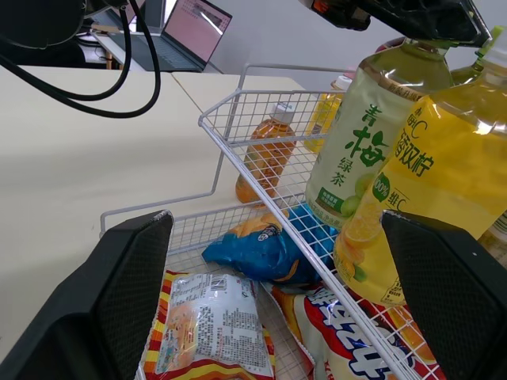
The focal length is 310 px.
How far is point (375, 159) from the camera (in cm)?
19.8
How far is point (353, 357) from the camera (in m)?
0.247
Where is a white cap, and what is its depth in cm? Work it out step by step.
Position in the image: (282, 111)
Endpoints: (273, 108), (293, 116)
Apparent size = √((293 − 273)² + (116 − 108)²) = 22 px
Physical size ≈ 2.7 cm
Distance from the camera = focal length × physical size ÷ apparent size = 310 × 2.7 ÷ 22 = 38.0 cm
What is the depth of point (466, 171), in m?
0.134
